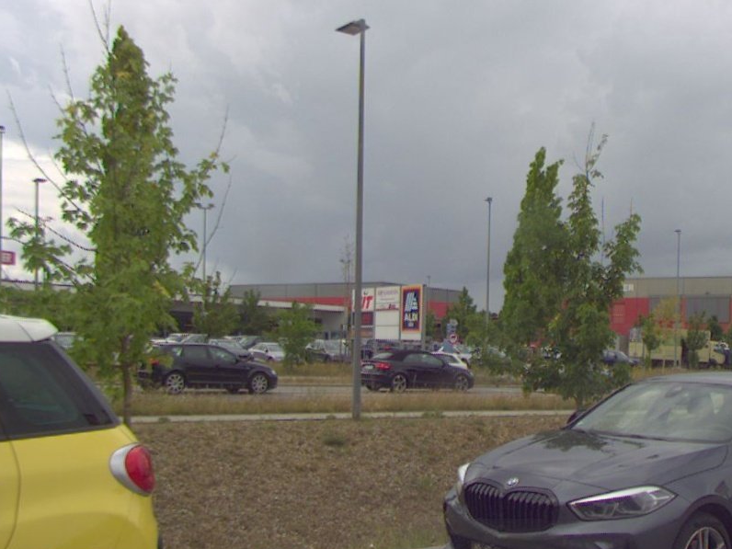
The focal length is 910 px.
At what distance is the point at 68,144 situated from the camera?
1028 cm

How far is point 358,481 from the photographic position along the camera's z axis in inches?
564

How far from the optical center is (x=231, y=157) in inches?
404

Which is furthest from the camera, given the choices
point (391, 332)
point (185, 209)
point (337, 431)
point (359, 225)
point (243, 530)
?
point (391, 332)

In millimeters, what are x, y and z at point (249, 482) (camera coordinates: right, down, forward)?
(-1703, 2967, 13541)

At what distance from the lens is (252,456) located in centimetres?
1422

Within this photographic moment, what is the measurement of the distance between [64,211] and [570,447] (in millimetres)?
6258

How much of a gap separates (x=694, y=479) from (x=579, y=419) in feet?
5.11

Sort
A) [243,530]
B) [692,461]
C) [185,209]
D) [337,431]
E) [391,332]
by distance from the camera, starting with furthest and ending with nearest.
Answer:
[391,332]
[337,431]
[243,530]
[185,209]
[692,461]

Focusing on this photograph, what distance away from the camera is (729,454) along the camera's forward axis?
543 cm

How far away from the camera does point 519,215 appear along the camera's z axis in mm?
14386

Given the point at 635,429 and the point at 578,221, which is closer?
the point at 635,429

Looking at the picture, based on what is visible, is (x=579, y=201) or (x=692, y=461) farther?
(x=579, y=201)

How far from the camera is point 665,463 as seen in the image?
513 centimetres

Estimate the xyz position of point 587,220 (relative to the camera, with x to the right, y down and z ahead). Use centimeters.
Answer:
(325, -76, 1323)

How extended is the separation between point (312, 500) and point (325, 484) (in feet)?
2.06

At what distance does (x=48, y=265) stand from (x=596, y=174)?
27.5 feet

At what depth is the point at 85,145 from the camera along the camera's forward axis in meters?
9.88

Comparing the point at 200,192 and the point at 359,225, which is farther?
the point at 359,225

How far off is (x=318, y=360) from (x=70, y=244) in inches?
1656

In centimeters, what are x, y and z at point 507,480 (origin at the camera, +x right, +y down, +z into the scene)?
(87, 121, 546)

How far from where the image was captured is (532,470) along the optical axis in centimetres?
546

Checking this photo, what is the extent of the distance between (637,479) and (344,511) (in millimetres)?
9012
